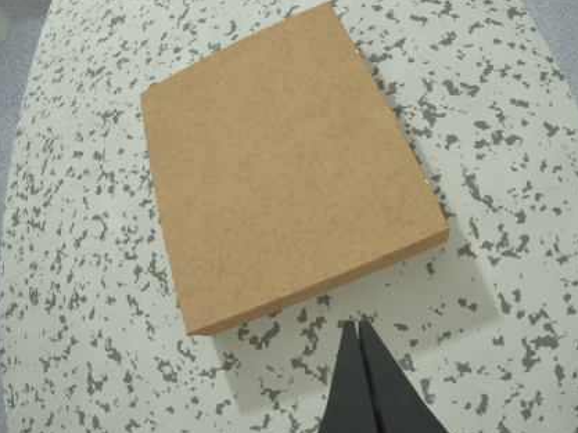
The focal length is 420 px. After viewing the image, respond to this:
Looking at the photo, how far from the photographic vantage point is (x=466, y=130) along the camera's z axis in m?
0.245

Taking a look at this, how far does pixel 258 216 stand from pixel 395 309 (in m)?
0.095

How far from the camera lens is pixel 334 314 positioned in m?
0.238

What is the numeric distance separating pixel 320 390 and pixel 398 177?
0.129 metres

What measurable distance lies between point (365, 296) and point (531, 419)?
0.123 m

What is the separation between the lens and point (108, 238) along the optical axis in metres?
0.306

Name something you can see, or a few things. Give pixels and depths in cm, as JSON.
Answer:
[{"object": "box", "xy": [280, 173], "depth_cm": 24.2}]

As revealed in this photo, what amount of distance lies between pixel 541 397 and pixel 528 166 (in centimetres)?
13.9

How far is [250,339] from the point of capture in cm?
24.9

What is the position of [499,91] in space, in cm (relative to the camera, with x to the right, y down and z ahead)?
(13.9, -8.4, 24.6)

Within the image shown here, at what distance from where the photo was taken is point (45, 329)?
0.303 meters

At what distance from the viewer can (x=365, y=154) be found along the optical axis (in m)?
0.230

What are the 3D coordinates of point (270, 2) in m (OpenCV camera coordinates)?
(-0.018, -0.185, 0.329)

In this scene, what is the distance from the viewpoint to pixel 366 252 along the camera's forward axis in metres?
0.213

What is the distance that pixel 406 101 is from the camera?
10.38 inches
